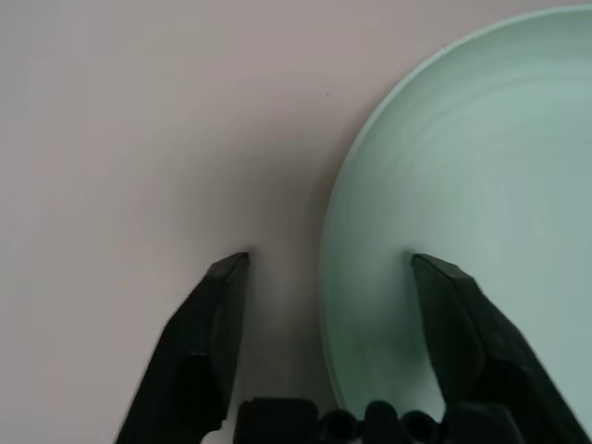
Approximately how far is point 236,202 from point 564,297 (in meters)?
0.126

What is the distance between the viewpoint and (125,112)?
0.488 ft

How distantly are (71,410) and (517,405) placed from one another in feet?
0.466

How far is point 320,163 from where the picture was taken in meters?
0.142

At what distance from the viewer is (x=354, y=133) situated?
14.4cm

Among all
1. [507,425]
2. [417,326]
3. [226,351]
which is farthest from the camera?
[417,326]

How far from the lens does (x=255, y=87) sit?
14.9 cm

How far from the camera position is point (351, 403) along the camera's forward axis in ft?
0.389

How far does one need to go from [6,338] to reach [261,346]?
9.6 cm

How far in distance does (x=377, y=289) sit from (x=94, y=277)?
0.107 m

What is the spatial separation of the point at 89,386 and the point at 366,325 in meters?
0.103

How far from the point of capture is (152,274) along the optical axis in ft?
0.449

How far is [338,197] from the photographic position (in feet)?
0.443

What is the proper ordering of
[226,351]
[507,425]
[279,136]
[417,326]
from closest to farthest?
[507,425], [226,351], [417,326], [279,136]

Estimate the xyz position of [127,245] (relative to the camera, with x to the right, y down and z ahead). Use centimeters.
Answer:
(-6.6, 0.9, 13.9)

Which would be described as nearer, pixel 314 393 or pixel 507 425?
pixel 507 425

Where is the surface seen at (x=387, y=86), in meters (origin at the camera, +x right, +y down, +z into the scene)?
(0.036, -0.056, 0.147)

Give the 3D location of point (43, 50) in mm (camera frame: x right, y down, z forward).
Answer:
(-111, -75, 156)

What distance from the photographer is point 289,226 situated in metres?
0.138

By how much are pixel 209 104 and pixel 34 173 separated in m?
0.077

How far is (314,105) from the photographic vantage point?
0.480ft

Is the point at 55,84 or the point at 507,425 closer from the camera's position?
the point at 507,425

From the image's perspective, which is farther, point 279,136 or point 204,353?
point 279,136
